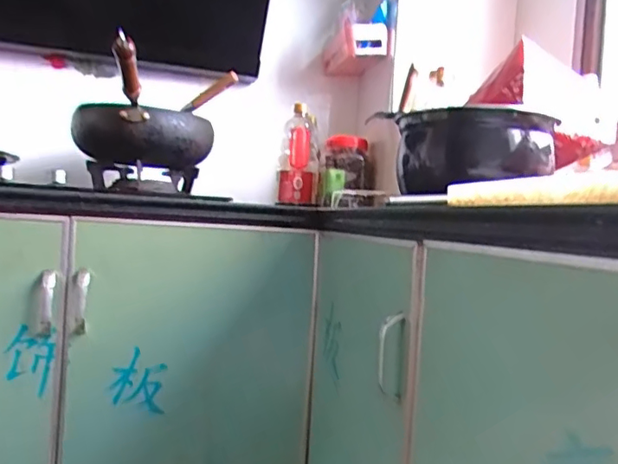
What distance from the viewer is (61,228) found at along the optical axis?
0.870 metres

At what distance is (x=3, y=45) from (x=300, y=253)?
0.830m

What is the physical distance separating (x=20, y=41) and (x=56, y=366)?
73.6 cm

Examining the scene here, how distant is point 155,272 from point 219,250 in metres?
0.124

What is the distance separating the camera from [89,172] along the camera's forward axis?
1.227m

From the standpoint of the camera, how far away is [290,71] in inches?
66.15

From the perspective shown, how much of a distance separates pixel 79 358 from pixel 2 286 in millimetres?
180

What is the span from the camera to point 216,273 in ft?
3.389

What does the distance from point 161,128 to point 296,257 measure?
1.264ft

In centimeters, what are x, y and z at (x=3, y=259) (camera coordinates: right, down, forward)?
(-45.8, 4.1, 84.5)

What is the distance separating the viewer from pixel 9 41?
4.025 ft

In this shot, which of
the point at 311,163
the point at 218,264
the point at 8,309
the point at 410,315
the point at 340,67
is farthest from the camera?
the point at 340,67

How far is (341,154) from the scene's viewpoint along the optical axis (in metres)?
1.249

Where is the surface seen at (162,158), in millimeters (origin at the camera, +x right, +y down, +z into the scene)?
(-325, -162, 1248)

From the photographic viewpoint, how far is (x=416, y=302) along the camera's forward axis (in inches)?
26.89

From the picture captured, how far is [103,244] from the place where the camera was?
96.8 centimetres

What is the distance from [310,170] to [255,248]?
334mm

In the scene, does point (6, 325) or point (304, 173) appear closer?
point (6, 325)

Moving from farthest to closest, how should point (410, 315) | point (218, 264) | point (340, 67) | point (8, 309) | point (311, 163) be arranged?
point (340, 67), point (311, 163), point (218, 264), point (8, 309), point (410, 315)

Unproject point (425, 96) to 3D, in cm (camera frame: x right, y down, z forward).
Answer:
(25.9, -30.1, 125.4)

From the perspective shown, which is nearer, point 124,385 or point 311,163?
point 124,385

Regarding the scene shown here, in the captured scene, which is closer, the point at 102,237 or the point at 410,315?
the point at 410,315

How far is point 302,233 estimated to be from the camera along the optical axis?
1.001 m
